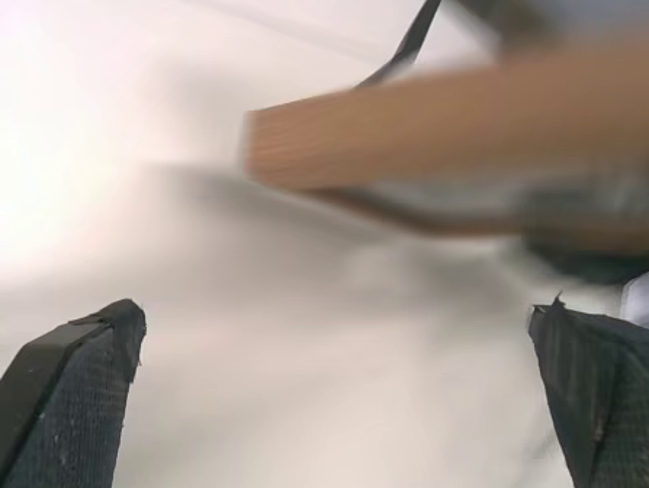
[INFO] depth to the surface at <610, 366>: 8 cm.
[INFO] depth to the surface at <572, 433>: 9 cm.
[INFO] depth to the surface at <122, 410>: 9 cm.
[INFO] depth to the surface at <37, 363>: 7 cm.
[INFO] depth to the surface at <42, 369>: 7 cm.
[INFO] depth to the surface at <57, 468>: 6 cm.
